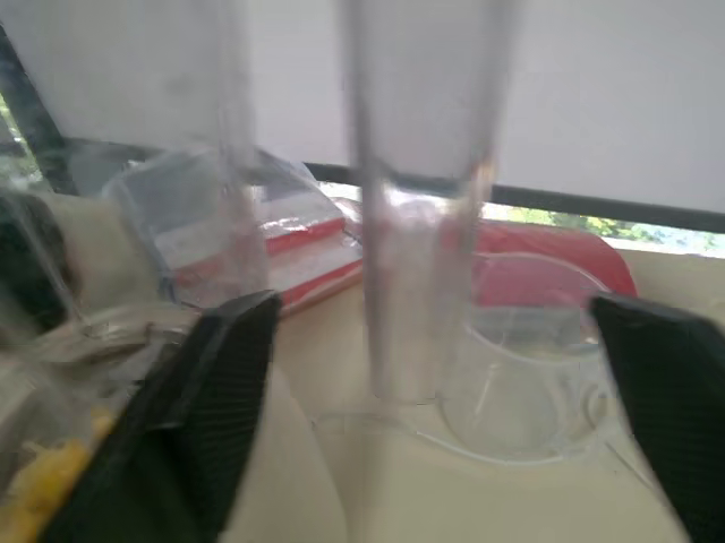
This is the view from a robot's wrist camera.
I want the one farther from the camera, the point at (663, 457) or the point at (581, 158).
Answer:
The point at (581, 158).
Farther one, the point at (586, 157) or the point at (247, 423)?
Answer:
The point at (586, 157).
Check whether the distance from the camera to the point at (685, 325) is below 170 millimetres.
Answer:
Yes.
